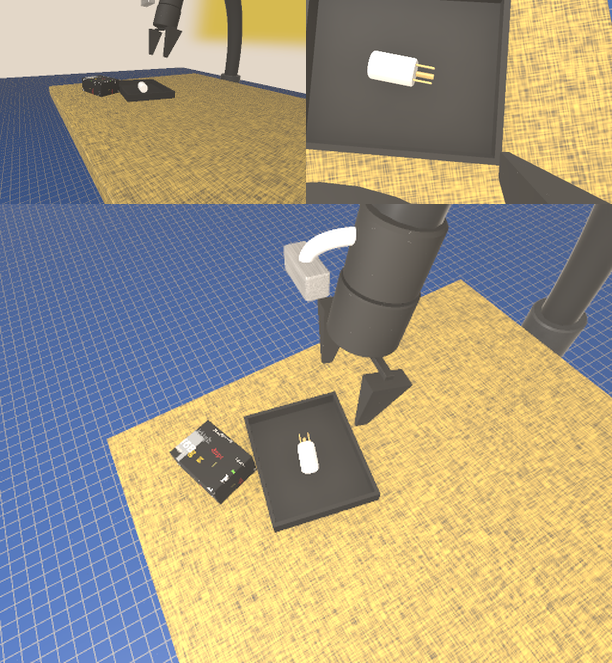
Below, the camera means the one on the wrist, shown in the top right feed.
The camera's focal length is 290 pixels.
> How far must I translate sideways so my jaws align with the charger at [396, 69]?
Left 0.6 inches
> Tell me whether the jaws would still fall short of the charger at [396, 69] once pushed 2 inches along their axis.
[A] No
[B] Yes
B
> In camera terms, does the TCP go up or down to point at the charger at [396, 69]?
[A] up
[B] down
A
